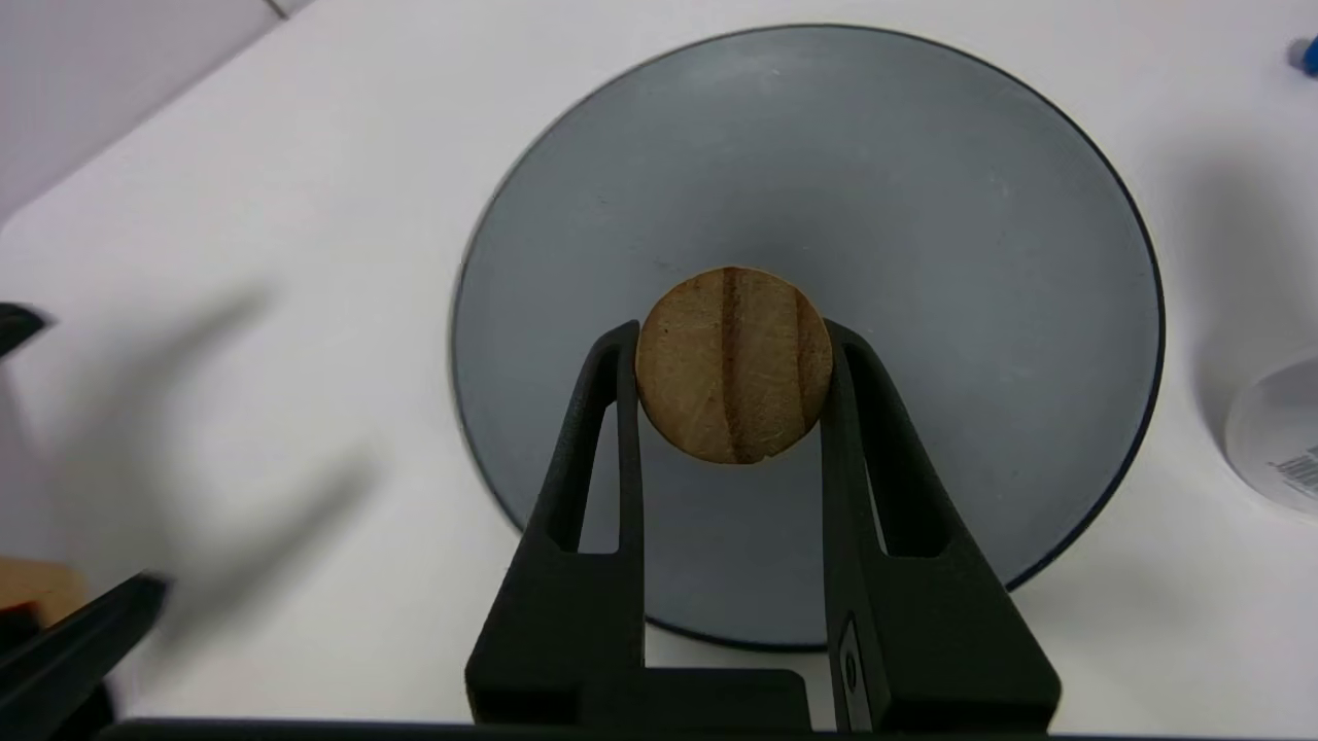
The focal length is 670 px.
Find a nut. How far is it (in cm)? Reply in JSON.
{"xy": [734, 365], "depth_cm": 12.0}
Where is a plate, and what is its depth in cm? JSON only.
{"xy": [979, 237], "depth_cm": 23.7}
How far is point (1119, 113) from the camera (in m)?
0.259
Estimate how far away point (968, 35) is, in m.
0.289
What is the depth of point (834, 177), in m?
0.261
